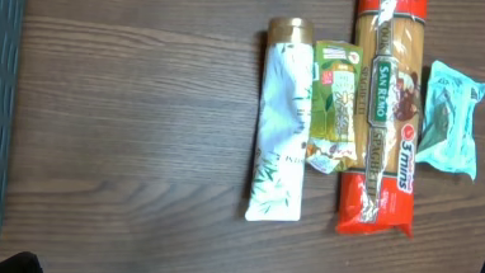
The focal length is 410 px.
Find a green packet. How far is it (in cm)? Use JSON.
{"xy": [337, 60], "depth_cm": 43.4}
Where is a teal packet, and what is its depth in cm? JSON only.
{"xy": [447, 150], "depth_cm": 46.8}
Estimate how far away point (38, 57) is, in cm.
41.3
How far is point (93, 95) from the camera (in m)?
0.422
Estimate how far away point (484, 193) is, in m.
0.513
